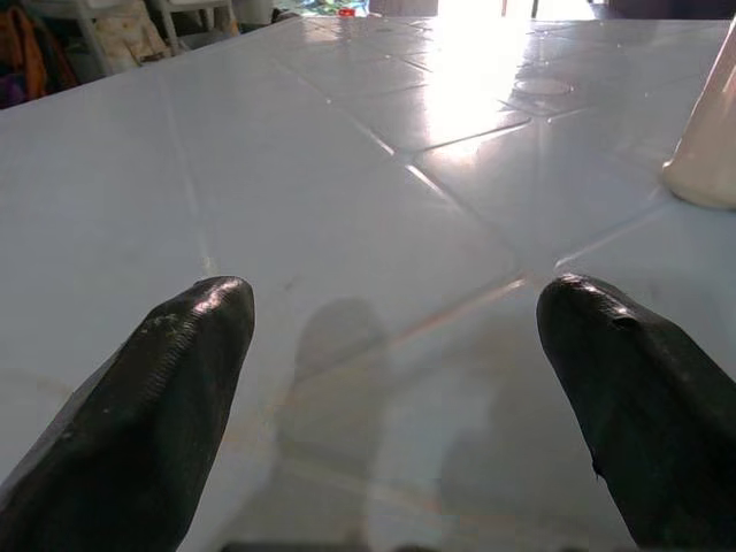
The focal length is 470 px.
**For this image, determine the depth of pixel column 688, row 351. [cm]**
6.7 cm.

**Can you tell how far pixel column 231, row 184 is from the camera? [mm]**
241 mm.

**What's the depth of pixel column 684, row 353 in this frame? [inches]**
2.6 in.

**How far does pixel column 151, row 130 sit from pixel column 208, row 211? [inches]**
5.6 in.

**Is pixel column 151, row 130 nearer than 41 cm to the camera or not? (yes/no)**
Yes.

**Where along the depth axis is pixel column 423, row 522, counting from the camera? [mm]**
102 mm.

